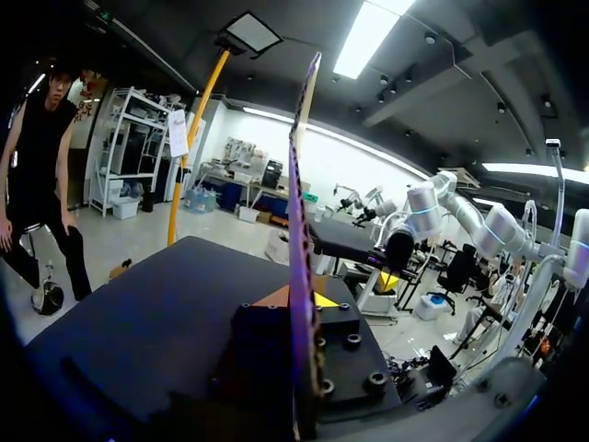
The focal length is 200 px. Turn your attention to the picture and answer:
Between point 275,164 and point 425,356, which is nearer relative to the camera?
point 425,356

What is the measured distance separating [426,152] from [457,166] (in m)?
1.03

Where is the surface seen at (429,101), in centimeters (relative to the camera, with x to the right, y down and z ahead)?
(244.3, -209.5, 248.3)

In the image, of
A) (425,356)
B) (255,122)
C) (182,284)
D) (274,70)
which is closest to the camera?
(182,284)

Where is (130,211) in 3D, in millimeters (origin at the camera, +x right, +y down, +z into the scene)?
(-2420, -65, 2069)

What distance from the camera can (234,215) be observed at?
4.10 metres

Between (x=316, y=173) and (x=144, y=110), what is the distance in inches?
159.22

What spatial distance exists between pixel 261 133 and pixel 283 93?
1.22m

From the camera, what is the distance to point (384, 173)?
4893 mm

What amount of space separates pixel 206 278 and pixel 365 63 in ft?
7.23

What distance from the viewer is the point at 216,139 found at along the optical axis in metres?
4.59

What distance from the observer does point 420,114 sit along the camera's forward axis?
10.143 feet

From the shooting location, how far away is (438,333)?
1.56 meters

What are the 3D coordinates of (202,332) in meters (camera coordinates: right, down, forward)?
(-0.185, 0.232, 0.301)

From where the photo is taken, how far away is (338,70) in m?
1.74

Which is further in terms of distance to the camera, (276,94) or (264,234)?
(276,94)

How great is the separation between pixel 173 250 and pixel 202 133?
4.47 m

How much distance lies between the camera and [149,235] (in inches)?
76.99

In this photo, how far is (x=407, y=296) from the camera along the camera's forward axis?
2.32m

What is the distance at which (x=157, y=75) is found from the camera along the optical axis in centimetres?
245.2

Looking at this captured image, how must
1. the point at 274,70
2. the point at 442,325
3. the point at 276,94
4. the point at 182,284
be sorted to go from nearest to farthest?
the point at 182,284
the point at 442,325
the point at 274,70
the point at 276,94

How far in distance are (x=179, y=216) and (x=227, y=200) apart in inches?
59.23
